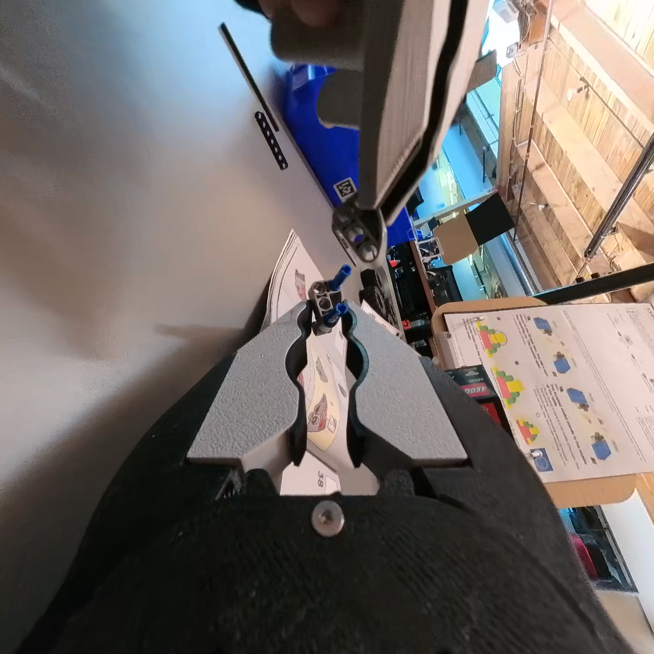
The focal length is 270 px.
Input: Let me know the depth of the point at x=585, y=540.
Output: 44.2 cm
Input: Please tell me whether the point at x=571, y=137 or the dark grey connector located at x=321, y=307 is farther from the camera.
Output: the point at x=571, y=137
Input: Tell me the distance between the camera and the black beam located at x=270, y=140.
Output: 28.7 cm
